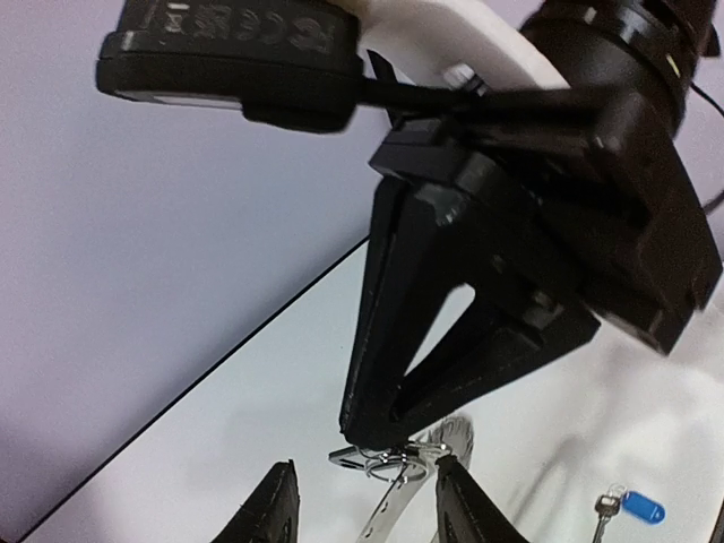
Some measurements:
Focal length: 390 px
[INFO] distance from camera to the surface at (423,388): 11.2 centimeters.
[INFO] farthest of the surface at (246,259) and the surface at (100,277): The surface at (246,259).
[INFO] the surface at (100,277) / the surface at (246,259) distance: 25.3 centimeters.
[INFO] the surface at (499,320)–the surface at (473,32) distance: 8.0 centimeters.
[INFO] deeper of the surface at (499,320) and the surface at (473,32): The surface at (499,320).
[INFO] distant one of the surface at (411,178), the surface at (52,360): The surface at (52,360).
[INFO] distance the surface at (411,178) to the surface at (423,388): 6.1 centimeters.
